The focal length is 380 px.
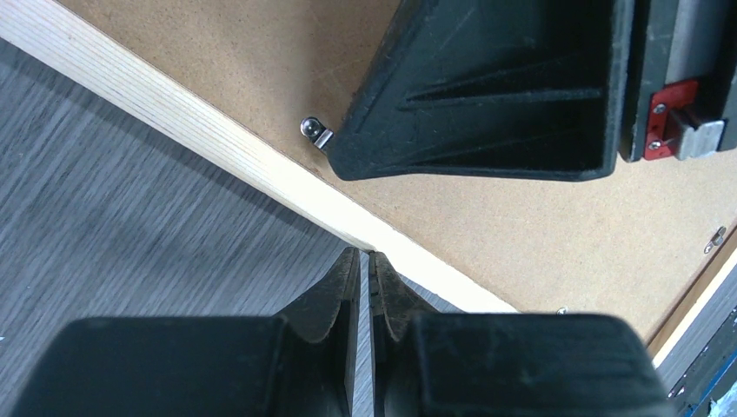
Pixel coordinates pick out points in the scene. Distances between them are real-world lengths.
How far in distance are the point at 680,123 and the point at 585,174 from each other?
21 millimetres

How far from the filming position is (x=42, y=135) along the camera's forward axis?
111mm

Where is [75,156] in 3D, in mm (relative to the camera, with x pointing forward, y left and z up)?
(115, 91, 17)

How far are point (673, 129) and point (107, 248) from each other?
0.537ft

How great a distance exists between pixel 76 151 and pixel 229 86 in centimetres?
5.1

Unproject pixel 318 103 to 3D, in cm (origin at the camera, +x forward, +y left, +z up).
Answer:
(13.1, 1.7, 3.8)

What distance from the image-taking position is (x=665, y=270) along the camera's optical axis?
26.7 cm

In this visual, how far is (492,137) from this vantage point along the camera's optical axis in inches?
4.15

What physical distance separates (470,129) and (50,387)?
3.90 inches

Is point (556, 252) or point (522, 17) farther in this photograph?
point (556, 252)

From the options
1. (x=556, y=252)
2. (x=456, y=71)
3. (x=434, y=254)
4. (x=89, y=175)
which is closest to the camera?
(x=456, y=71)

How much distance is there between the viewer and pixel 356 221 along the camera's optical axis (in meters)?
0.143

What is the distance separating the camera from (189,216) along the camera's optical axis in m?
0.134

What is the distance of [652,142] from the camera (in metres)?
0.084

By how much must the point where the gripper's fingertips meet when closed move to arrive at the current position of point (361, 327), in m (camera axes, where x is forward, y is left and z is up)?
(0.031, 0.001, -0.038)

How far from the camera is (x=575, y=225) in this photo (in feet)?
0.685

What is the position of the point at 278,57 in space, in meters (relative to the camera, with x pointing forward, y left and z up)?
(0.122, 0.029, 0.050)

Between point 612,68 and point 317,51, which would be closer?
point 612,68

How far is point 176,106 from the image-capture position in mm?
108

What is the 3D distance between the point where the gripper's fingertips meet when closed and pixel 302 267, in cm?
2.8

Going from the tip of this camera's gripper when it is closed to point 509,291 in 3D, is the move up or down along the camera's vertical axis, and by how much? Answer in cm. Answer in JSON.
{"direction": "down", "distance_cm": 2.6}

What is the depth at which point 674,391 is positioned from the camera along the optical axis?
362mm

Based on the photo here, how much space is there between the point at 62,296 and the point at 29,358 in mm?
25

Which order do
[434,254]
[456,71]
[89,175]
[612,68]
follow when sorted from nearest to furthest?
[612,68]
[456,71]
[89,175]
[434,254]

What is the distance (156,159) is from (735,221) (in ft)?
1.273

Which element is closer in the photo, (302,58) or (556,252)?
(302,58)

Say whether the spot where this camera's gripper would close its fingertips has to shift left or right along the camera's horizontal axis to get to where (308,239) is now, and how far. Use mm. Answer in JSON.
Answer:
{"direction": "left", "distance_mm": 22}
